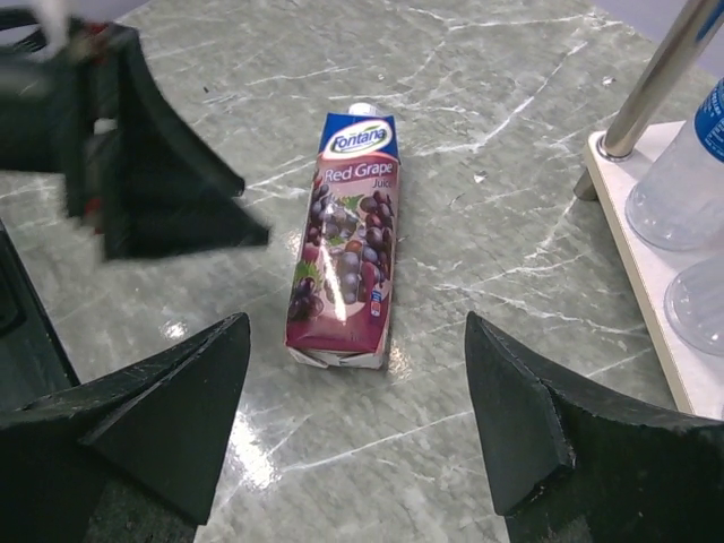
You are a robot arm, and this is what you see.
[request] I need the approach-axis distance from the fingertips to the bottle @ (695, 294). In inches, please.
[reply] Looks like 4.1 inches.
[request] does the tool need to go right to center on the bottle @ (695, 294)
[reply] yes
